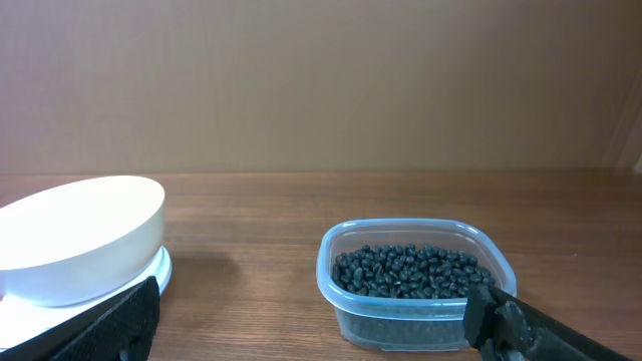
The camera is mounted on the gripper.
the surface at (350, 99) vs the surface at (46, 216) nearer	the surface at (46, 216)
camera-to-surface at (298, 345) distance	11.5 inches
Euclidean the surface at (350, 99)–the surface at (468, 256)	13.9 inches
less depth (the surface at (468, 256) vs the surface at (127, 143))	the surface at (468, 256)
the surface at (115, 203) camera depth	15.4 inches
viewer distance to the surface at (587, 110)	22.0 inches
